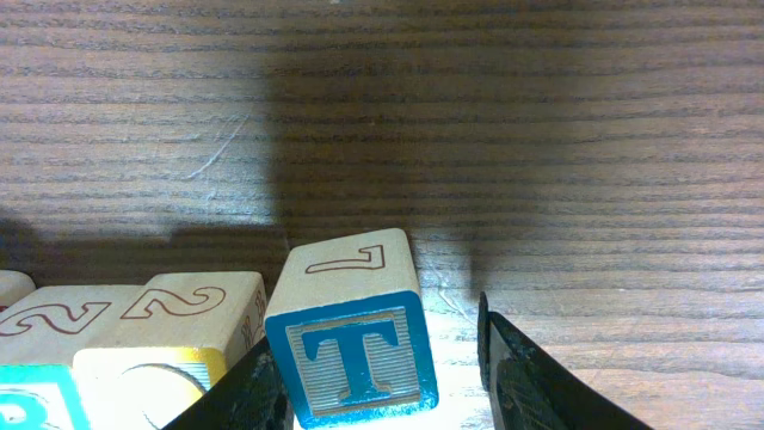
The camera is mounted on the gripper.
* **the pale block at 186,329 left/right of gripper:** left
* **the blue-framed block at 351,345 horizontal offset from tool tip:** 0.5 cm to the left
